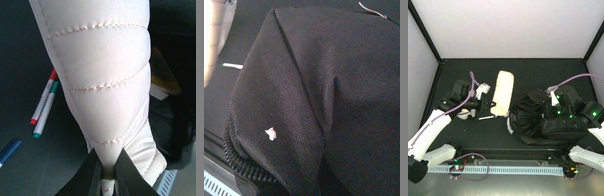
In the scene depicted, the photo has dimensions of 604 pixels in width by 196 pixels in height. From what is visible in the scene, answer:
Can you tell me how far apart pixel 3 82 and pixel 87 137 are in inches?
11.11

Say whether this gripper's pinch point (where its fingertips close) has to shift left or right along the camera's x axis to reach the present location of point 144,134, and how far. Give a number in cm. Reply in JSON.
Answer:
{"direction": "right", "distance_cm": 2.8}

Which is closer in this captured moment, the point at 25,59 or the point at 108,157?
the point at 108,157

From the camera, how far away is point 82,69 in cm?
7.0

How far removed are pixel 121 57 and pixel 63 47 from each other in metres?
0.03

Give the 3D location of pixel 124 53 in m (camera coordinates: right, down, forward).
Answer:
(0.012, -0.021, 0.074)

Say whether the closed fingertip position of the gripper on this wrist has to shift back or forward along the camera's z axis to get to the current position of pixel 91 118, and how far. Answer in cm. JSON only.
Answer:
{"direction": "back", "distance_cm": 2.0}

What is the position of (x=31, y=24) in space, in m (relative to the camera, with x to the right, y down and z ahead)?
(-0.154, -0.170, 0.379)

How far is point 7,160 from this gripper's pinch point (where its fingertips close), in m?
0.24

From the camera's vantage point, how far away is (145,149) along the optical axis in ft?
0.38

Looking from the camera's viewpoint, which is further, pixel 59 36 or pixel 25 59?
pixel 25 59

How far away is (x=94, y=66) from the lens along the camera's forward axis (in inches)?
2.73

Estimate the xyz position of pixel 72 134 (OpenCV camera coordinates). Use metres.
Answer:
(-0.052, 0.076, 0.334)

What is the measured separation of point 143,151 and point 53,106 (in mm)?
254

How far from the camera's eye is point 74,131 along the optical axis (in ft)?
1.11

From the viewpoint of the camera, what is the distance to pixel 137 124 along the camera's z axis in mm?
107

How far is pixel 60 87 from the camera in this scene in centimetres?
35.8

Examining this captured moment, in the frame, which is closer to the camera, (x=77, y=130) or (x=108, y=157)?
(x=108, y=157)

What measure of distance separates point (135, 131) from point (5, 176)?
0.25m

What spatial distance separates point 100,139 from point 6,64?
1.023 ft

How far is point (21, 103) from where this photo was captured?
1.004ft

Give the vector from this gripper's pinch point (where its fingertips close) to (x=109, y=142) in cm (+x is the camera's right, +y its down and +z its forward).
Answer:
(0.0, -1.3, -1.9)

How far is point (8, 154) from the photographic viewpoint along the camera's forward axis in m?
0.26

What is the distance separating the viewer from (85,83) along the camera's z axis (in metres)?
0.07

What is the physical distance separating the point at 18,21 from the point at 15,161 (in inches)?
11.65
